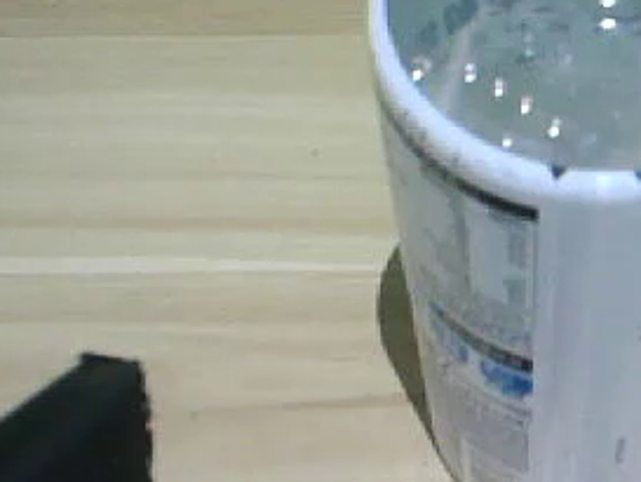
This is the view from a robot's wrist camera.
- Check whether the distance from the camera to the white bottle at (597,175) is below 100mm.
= no
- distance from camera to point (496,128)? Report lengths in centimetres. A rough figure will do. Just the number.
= 14
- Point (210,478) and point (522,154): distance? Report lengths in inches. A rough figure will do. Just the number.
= 7
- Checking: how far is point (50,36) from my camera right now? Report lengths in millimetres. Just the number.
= 370
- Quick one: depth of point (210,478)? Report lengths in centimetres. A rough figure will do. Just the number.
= 29
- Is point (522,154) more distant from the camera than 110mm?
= yes
